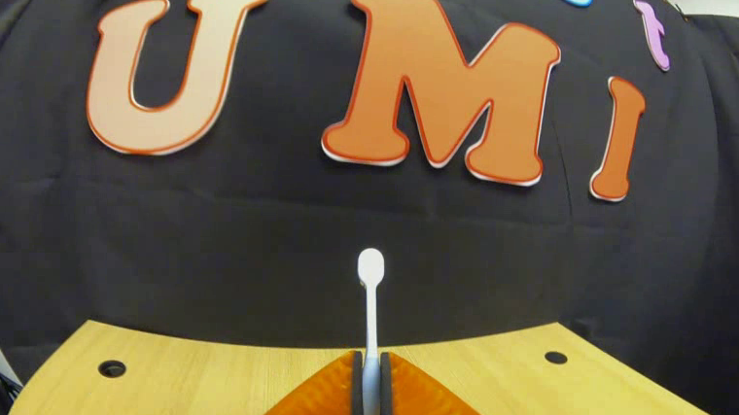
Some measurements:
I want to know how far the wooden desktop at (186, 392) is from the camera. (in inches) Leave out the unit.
13.2
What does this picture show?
A gripper holds a thin white utensil over a light wooden surface, in front of a black cloth with large decorative letters on it.
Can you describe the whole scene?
Orange gripper fingers with dark inner edges hold a slim white stick with a rounded end above a light wooden tabletop that has two dark round holes. Behind it hangs a black cloth decorated with big letters, mostly in orange and peach, with parts of a purple one and a blue one near the top right.
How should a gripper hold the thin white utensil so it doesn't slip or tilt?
Firmly, by its shaft
